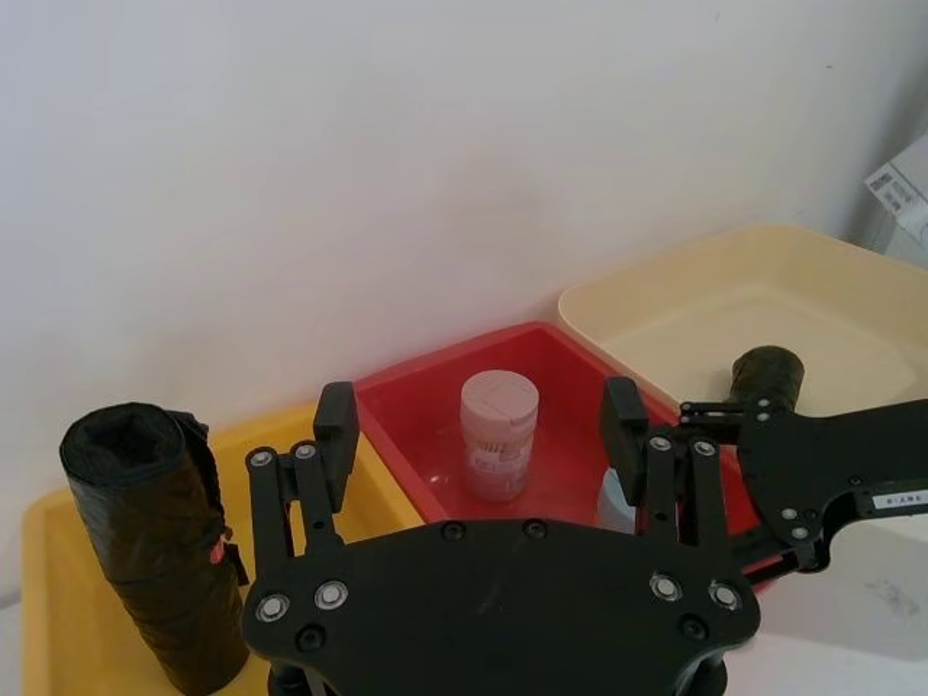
Q: Can you estimate how wide the pink-lidded jar actually is?
A: around 1.7 inches
Q: Longest side of the pink-lidded jar — how long?
A: around 3.5 inches
Q: Determine the distance from the pink-lidded jar located at 498,398 to the garbage bag located at 139,464.
A: around 8.2 inches
